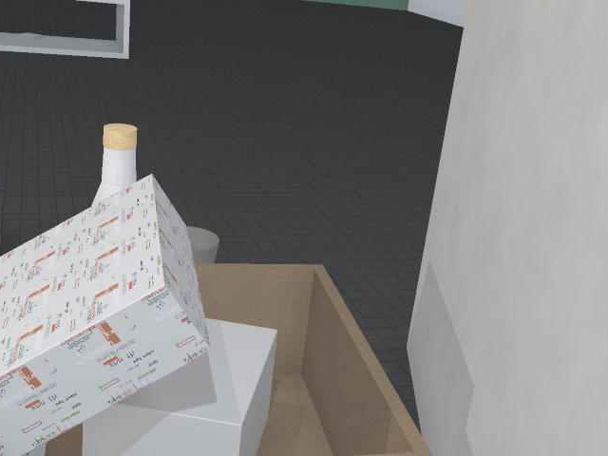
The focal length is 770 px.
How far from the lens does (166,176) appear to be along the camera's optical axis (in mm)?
1337

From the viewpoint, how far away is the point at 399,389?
0.779 m

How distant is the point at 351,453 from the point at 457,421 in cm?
9.4

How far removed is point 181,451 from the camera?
0.552 meters

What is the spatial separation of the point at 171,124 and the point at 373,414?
3.968 ft

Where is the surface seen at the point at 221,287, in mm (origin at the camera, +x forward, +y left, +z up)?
(724, 77, -56)

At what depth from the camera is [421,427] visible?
71.5 centimetres

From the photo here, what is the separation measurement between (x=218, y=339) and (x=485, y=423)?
0.245m

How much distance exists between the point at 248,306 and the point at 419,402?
190mm

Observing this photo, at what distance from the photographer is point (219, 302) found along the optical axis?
0.730 meters

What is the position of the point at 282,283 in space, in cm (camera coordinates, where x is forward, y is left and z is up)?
(73.7, 2.0, -5.3)

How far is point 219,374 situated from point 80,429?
0.154 meters

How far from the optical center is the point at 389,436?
53.1 centimetres

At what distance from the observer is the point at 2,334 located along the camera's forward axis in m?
0.520

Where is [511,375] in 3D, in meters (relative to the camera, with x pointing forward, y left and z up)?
(0.448, -0.122, -0.087)

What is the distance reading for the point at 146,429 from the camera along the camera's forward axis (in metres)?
0.550

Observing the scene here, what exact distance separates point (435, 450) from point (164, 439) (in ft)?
0.753

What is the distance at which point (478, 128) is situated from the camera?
2.028 feet

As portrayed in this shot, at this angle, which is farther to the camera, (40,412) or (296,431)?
(296,431)
